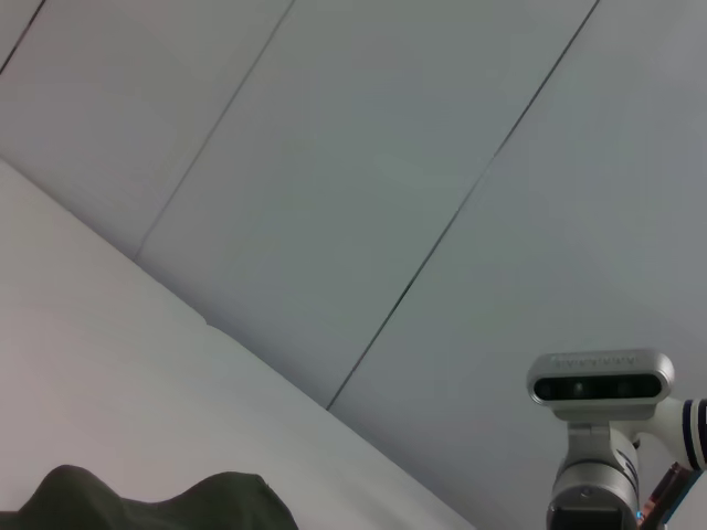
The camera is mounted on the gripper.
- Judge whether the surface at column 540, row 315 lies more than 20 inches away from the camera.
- yes
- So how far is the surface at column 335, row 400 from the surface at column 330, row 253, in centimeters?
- 21.2 centimeters
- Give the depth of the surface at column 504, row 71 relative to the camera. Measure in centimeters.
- 94.4 centimeters
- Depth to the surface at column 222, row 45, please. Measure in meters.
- 1.068 meters
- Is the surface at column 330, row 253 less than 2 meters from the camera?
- yes
